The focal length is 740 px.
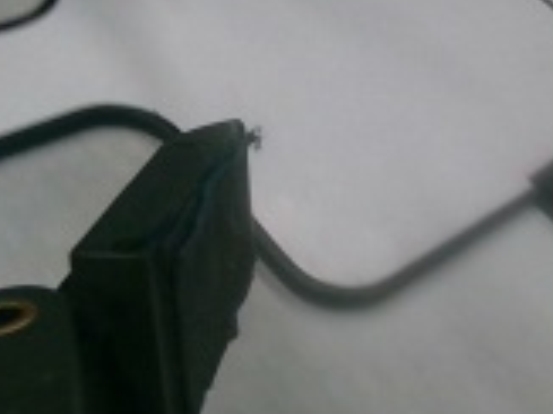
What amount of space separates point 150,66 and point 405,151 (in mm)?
75

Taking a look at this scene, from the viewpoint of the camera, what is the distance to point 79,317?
7.4cm

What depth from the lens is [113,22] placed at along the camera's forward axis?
220mm

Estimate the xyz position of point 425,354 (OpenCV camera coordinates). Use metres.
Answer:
(0.035, 0.034, 0.171)

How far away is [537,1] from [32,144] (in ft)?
0.61

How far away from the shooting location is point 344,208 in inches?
7.50

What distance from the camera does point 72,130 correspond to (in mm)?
195

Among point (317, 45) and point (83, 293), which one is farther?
point (317, 45)

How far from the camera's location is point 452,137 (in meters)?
0.21

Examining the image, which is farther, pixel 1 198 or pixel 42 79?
pixel 42 79

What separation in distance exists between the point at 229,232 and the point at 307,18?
15.7 cm

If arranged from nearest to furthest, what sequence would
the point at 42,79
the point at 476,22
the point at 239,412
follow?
the point at 239,412 → the point at 42,79 → the point at 476,22

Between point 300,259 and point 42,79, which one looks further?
point 42,79

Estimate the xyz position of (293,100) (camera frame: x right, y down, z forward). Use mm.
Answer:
(5, -31, 212)

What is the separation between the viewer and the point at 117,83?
0.20 metres

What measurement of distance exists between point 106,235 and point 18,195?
116 millimetres

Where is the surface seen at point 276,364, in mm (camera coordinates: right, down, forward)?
(1, 34, 165)

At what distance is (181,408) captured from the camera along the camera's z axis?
79 mm

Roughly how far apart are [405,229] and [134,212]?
0.12 m

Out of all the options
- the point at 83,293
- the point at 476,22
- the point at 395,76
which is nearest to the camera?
the point at 83,293

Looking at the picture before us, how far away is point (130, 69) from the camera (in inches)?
8.22

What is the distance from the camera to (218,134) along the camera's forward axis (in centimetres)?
9.9
